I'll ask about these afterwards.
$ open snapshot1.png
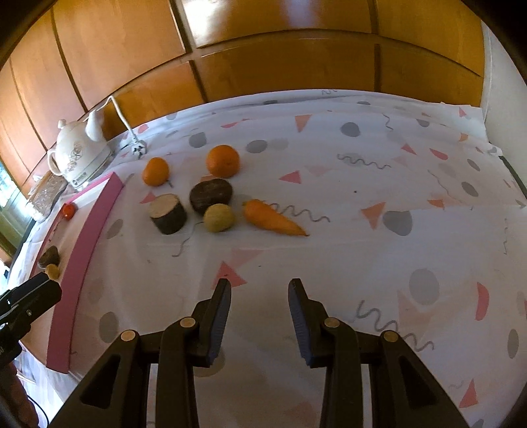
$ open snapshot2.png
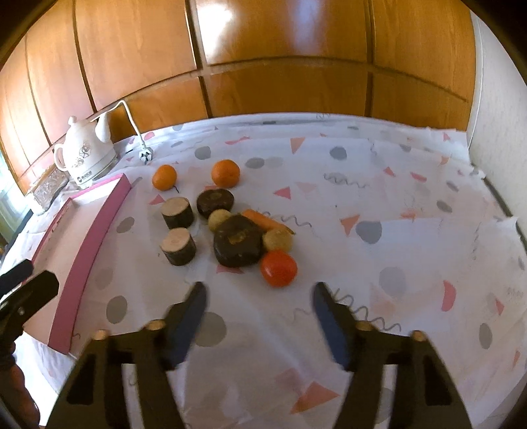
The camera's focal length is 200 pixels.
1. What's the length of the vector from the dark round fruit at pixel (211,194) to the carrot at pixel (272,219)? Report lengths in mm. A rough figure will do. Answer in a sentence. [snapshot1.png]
The carrot at pixel (272,219) lies at a distance from the dark round fruit at pixel (211,194) of about 62 mm.
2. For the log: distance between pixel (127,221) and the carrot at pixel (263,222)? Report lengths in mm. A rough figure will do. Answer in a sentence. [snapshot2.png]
Taking depth into account, pixel (127,221) and the carrot at pixel (263,222) are 189 mm apart.
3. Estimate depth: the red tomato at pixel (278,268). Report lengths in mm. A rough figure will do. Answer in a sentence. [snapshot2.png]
The red tomato at pixel (278,268) sits 158 mm from the camera.
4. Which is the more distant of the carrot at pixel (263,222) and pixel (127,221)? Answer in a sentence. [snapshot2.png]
Between the carrot at pixel (263,222) and pixel (127,221), the greater distance from the camera belongs to pixel (127,221).
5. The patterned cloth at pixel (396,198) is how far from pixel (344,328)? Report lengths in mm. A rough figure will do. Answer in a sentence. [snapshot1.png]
Between pixel (344,328) and the patterned cloth at pixel (396,198), the distance is 153 mm.
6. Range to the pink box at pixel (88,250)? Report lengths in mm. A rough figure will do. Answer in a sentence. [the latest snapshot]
Looking through the camera, the pink box at pixel (88,250) is about 188 mm away.
